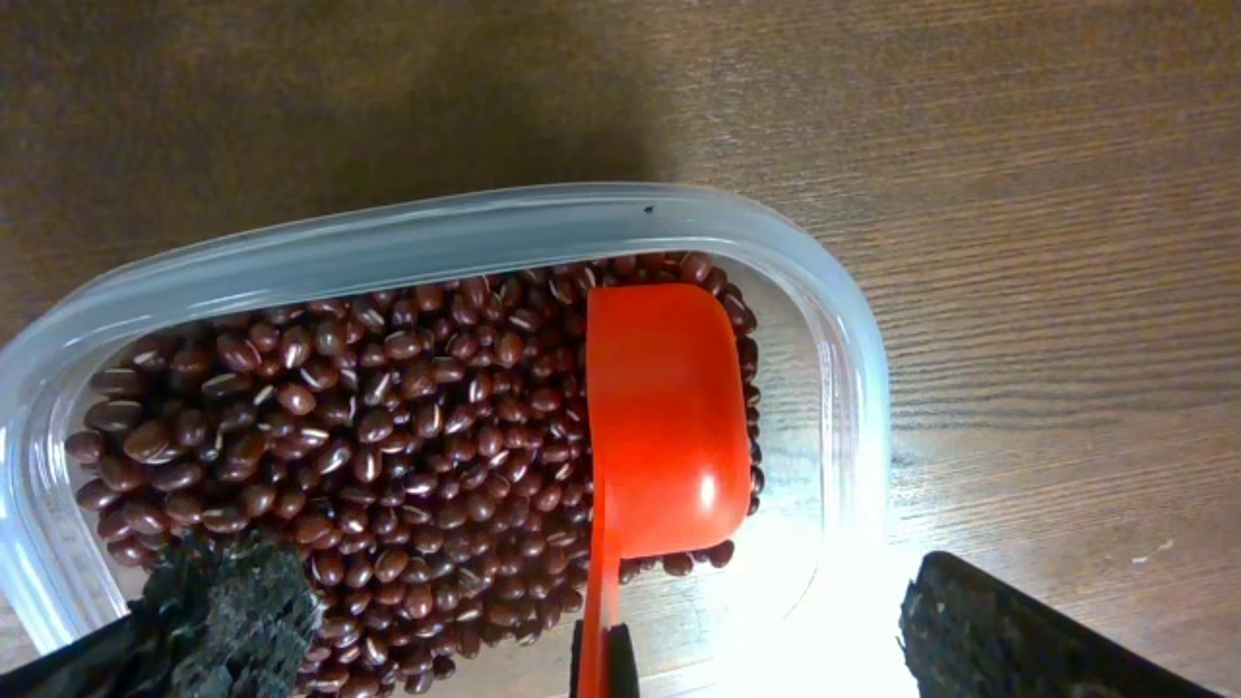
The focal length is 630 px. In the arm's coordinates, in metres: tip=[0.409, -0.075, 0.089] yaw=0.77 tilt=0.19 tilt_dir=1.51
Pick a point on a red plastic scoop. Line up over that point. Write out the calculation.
Red plastic scoop: at (666, 400)
Spot straight below the gripper: (582, 433)
Gap right in the picture ≈ 0.014 m
Gap up in the picture ≈ 0.016 m
Picture right, in the arm's axes = (cos(yaw), sin(yaw)) = (cos(0.77), sin(0.77)) = (0.718, 0.696)
Picture up, in the arm's axes = (-sin(yaw), cos(yaw)) = (-0.696, 0.718)
Move = gap right × picture right + gap up × picture up = 0.014 × (0.718, 0.696) + 0.016 × (-0.696, 0.718) = (-0.001, 0.021) m
New position = tip + move = (0.409, -0.075) + (-0.001, 0.021) = (0.408, -0.054) m
Length of the move = √((-0.001)² + 0.021²) = 0.021 m
Lined up to begin with (within 0.02 m)? 0.021 ≥ 0.02, so no
